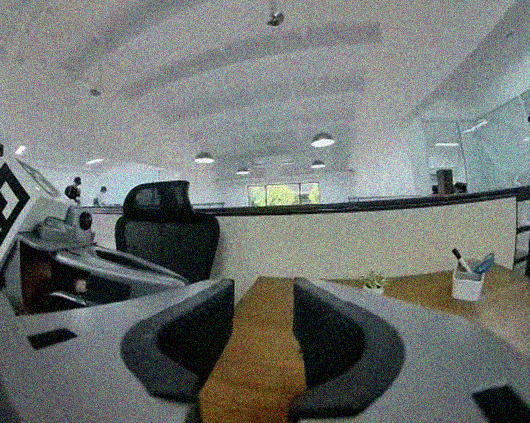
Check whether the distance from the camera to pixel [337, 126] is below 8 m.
yep
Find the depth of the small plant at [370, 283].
0.51 m
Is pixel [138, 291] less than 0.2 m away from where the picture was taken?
yep
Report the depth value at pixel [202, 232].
0.74 m
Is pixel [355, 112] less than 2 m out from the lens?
nope
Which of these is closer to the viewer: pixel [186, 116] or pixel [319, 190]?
pixel [186, 116]
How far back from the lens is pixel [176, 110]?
4.17 m
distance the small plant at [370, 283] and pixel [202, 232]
0.62 m
